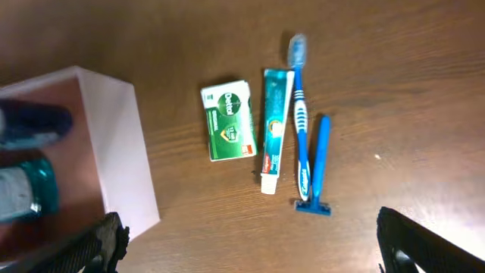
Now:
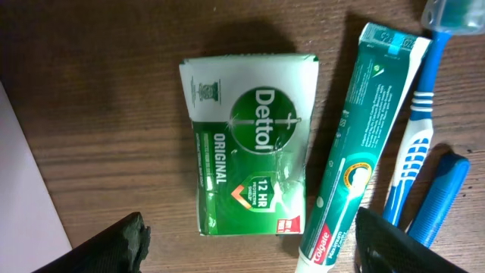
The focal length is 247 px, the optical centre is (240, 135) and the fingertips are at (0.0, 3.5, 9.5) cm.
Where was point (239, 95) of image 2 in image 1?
[219, 96]
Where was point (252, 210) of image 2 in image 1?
[229, 141]
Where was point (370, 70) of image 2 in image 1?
[271, 85]
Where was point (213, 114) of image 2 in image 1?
[211, 104]
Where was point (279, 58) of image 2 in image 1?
[232, 82]
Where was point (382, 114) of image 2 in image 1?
[279, 100]
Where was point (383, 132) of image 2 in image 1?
[281, 107]
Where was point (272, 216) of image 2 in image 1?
[238, 144]
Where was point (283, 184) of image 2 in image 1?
[239, 128]
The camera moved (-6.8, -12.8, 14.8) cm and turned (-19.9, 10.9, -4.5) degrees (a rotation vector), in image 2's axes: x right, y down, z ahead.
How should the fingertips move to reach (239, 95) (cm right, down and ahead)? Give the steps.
Same point in image 1: (219, 96)
Lens distortion: small
Corrected for the turn = (219, 96) rotated by (19.9, -10.9, 4.5) degrees = (171, -9)
Disparity in y = -9 − 95 = -104 px
Pixels from centre = -9 − 135 = -144 px
Depth = (focal length × move down − pixels from centre × move ahead) / disparity = (247 × (-12.8) − (-144) × 14.8) / (-104) = (-3161.6 − (-2131.2)) / (-104) = -1030.4 / (-104) = 9.9 cm
Right of the camera = (x − centre x) × depth / focal length = (239 − 240) × 9.9 / 247 = 0.0 cm
Down from the camera = (y − centre y) × depth / focal length = (95 − 135) × 9.9 / 247 = -1.6 cm
From the fingertips = (right, down, depth) − fingertips = (0.0, -1.6, 9.9) − (0.0, 3.5, 9.5) = (0.0, -5.1, 0.4) cm
If I closed now, would that point be between the fingertips? no
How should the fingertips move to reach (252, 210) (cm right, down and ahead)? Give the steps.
Same point in image 1: (229, 141)
Lens distortion: small
Corrected for the turn = (229, 141) rotated by (19.9, -10.9, 4.5) degrees = (182, 48)
Disparity in y = 48 − 210 = -162 px
Pixels from centre = 48 − 135 = -87 px
Depth = (focal length × move down − pixels from centre × move ahead) / disparity = (247 × (-12.8) − (-87) × 14.8) / (-162) = (-3161.6 − (-1287.6)) / (-162) = -1874 / (-162) = 11.6 cm
Right of the camera = (x − centre x) × depth / focal length = (252 − 240) × 11.6 / 247 = 0.6 cm
Down from the camera = (y − centre y) × depth / focal length = (210 − 135) × 11.6 / 247 = 3.5 cm
From the fingertips = (right, down, depth) − fingertips = (0.6, 3.5, 11.6) − (0.0, 3.5, 9.5) = (0.6, 0.0, 2.1) cm
If I closed now, would that point be between the fingertips? no
